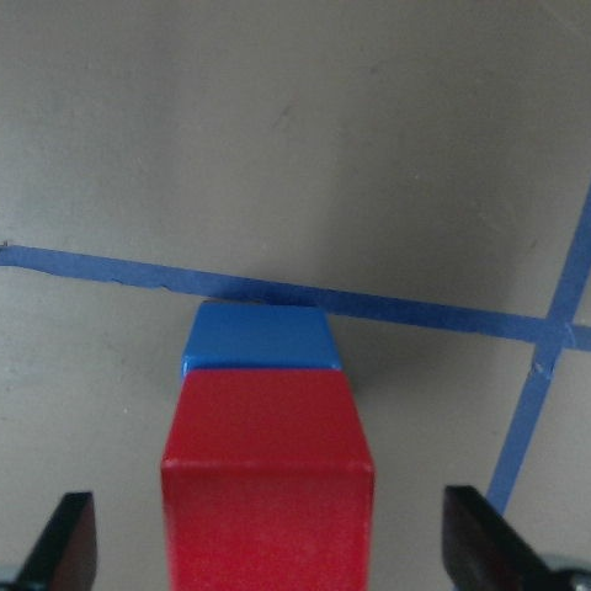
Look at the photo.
Q: is it lined up with the blue block @ [233, 335] within 1.7 cm or not
A: Nope
Q: What is the forward (approach-axis) distance from the jaw tips to the blue block @ [233, 335] (centimetres)?
A: Projected onto the approach axis, the distance from the fingertips to the blue block @ [233, 335] comes to 3.5 cm.
Q: What's the distance between the gripper's fingertips and the red block @ [267, 467] (centimetres)?
A: The distance from the fingertips to the red block @ [267, 467] is 3.4 cm.
